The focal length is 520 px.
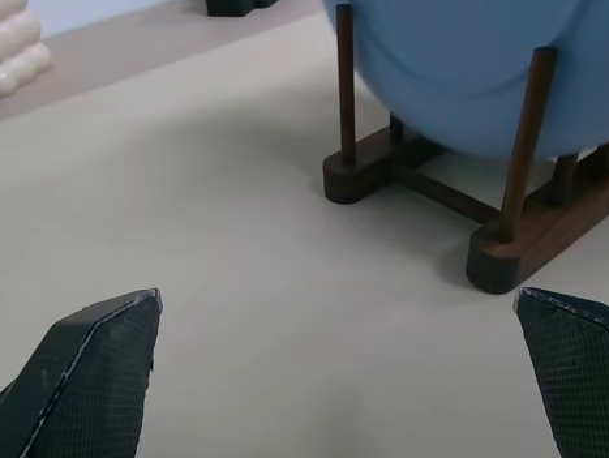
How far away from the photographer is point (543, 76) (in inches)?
6.59

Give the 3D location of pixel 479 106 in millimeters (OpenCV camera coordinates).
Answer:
(66, -47, 201)

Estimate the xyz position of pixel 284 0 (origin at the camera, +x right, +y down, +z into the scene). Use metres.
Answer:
(-0.023, -0.267, 0.616)

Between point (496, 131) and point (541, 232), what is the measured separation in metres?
0.05

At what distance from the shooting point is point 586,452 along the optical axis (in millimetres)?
78

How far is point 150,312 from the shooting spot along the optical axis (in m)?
0.10

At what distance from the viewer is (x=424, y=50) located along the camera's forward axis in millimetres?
209

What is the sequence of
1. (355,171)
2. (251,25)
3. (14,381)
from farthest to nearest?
(251,25), (355,171), (14,381)

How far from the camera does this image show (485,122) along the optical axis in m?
0.20

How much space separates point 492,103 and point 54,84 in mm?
410

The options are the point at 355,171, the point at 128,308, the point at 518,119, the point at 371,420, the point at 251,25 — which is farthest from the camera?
the point at 251,25

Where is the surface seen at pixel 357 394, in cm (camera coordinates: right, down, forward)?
(1.8, 5.5, 16.7)

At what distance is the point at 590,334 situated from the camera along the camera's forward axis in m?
0.08

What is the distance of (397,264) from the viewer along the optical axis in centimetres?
23.1

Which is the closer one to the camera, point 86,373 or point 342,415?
point 86,373

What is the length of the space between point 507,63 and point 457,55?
0.02 m

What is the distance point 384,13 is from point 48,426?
0.664 ft

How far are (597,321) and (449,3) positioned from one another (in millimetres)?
146

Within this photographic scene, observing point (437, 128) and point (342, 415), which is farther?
point (437, 128)

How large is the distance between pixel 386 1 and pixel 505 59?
57 mm

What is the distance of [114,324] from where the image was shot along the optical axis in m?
0.08

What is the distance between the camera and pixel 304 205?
275 mm
